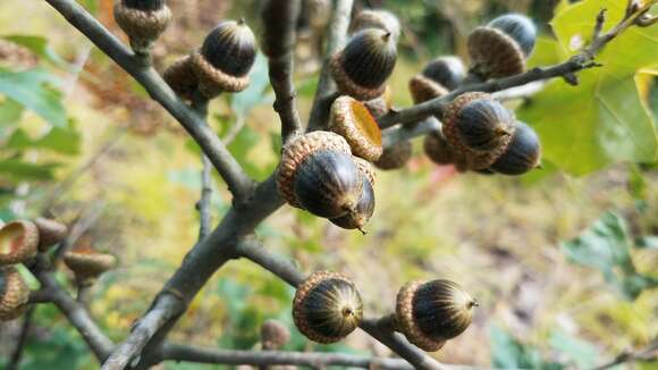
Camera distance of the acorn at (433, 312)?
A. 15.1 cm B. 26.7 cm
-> A. 15.1 cm
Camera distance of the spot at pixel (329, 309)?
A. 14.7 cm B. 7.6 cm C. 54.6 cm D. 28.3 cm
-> A. 14.7 cm
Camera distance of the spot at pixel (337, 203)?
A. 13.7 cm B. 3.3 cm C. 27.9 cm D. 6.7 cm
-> A. 13.7 cm
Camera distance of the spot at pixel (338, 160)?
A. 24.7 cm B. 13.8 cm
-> B. 13.8 cm
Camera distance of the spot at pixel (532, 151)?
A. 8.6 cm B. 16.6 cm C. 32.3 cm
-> B. 16.6 cm
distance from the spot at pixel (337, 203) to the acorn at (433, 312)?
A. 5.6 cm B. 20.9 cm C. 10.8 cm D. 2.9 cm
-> D. 2.9 cm
